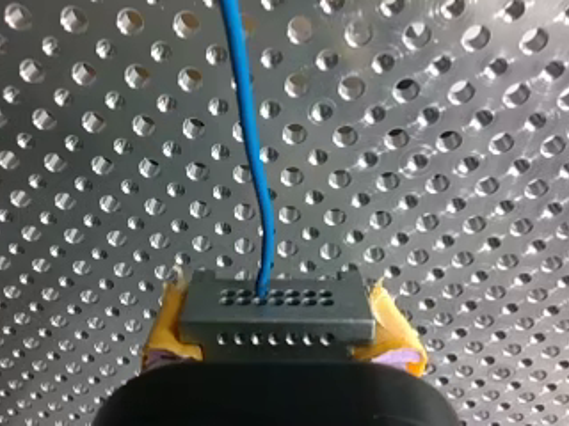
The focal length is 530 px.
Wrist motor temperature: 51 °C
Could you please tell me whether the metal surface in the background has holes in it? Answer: Yes, the metal surface is covered in holes.
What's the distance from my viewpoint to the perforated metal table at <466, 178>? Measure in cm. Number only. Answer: 22.3
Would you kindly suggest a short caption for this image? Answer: A gripper's view of a blue cable and a grey block against perforated metal.
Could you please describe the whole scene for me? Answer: A blue cable runs down from the top of the view to a grey rectangular block with rows of holes. The block sits between yellowish-orange gripper pads, with a dark rounded shape in front at the bottom edge. Behind everything is a shiny metal surface covered in round holes.
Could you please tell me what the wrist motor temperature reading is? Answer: 51 °C
